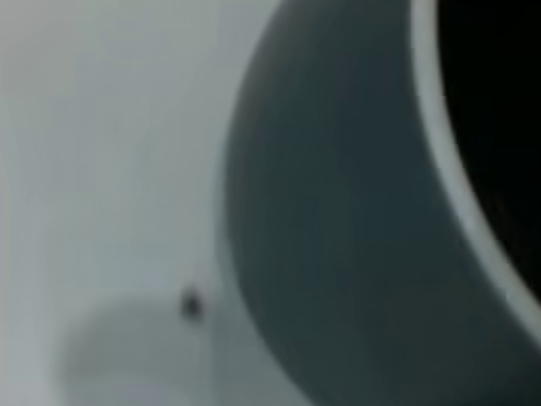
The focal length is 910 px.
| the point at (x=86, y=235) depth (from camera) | 0.169 m |
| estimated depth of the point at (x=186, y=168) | 0.175 m |
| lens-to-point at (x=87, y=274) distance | 0.167 m |
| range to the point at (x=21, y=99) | 0.170 m |
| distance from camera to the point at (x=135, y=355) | 0.167 m |
